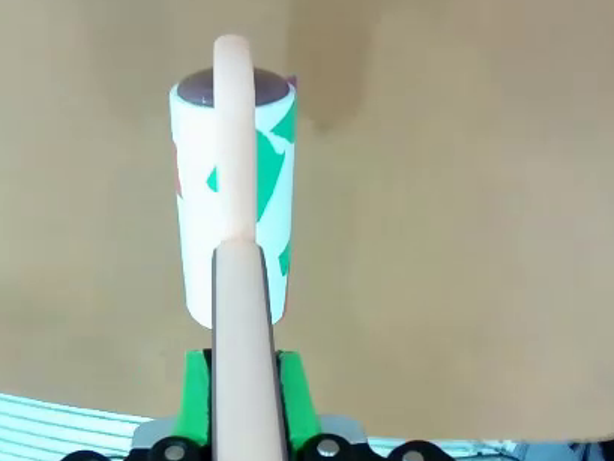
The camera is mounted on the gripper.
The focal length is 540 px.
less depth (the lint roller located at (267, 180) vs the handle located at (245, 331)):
the handle
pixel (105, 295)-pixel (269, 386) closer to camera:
pixel (269, 386)
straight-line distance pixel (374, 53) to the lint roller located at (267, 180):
7.0 in
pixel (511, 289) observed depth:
15.2 in
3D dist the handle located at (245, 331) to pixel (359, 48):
9.1 in
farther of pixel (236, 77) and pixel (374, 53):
pixel (374, 53)
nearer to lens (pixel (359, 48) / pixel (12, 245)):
pixel (359, 48)
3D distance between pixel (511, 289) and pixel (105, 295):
12.3 in
